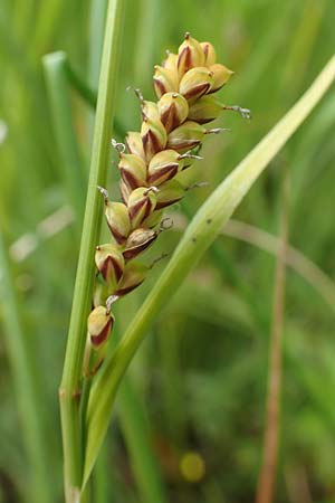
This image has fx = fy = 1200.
the inflorescence longest dimension ... 1.2 inches
camera range to the inflorescence ... 4.1 inches
the yellow-green seed capsule located at (189,55) depth (from camera) ... 4.1 inches
